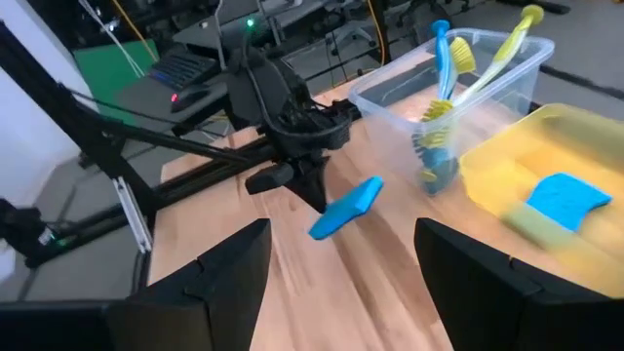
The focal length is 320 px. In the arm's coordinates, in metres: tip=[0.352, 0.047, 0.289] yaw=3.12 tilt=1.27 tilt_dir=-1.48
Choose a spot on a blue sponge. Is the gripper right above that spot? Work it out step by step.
Blue sponge: pixel (564, 198)
Where the gripper would land: below the picture
Offset right in the picture ≈ 0.218 m
Offset up in the picture ≈ 0.221 m
Picture right, in the arm's axes = (cos(yaw), sin(yaw)) = (cos(3.12), sin(3.12)) = (-1.000, 0.022)
Picture up, in the arm's axes = (-sin(yaw), cos(yaw)) = (-0.022, -1.000)
Move = offset right · picture right + offset up · picture up = 0.218 · (-1.000, 0.022) + 0.221 · (-0.022, -1.000) = (-0.223, -0.216) m
New position = tip + move = (0.352, 0.047) + (-0.223, -0.216) = (0.129, -0.169) m
Length of the move = √((-0.223)² + (-0.216)²) = 0.310 m
Lined up (within 0.02 m)? 0.310 ≥ 0.02, so no
